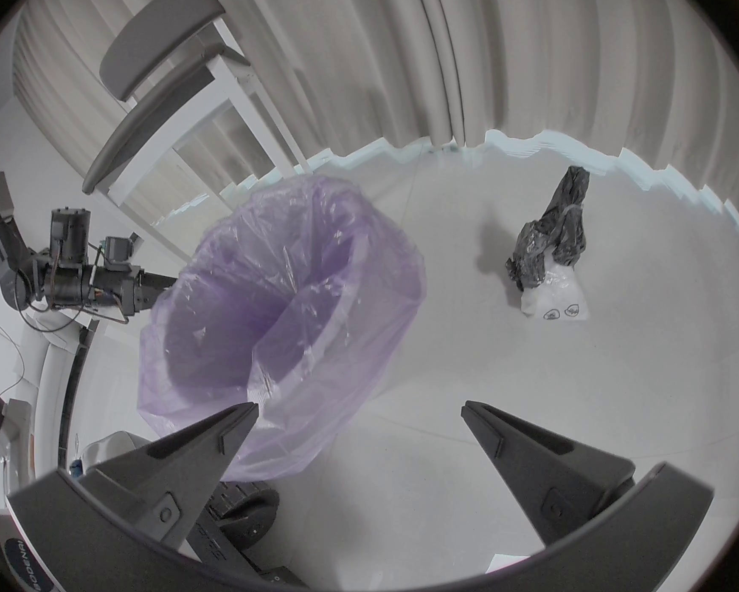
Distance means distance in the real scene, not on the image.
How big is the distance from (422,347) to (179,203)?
6.405 ft

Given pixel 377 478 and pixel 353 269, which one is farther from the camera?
pixel 377 478

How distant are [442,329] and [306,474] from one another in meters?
0.312

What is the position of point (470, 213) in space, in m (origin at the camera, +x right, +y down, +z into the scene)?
(0.210, -0.170, 0.423)

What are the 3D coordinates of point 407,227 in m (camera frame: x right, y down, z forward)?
(0.082, -0.144, 0.455)

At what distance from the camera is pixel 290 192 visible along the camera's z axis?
0.218m

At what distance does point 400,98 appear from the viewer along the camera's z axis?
473mm

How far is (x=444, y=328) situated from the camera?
331mm

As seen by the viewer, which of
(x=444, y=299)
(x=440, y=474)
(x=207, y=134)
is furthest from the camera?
(x=207, y=134)

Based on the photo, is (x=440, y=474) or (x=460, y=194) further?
(x=460, y=194)

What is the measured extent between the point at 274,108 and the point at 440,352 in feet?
2.529

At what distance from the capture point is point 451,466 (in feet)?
0.769

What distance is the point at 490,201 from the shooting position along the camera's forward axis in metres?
0.423

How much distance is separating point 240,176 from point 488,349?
1.200 metres

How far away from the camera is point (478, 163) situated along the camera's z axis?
49.4 cm

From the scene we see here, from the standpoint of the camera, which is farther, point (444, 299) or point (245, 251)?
point (444, 299)

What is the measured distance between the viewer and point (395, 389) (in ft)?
1.014

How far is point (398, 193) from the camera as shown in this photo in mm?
521

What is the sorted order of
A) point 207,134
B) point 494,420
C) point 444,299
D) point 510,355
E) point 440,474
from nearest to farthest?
point 494,420 < point 440,474 < point 510,355 < point 444,299 < point 207,134

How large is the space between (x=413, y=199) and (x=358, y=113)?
37.2 centimetres

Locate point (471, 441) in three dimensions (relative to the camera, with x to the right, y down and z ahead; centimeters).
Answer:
(13.6, 19.0, 24.4)

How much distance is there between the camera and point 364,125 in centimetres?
60.4

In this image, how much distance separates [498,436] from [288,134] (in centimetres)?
82.2
